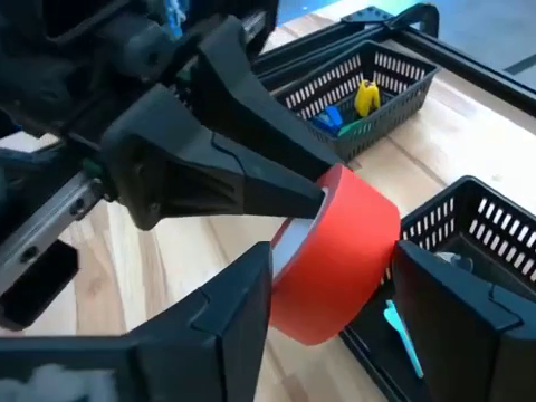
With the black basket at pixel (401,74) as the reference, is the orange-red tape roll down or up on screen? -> down
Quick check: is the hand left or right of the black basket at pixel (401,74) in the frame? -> left
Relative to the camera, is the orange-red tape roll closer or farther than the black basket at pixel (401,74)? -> closer
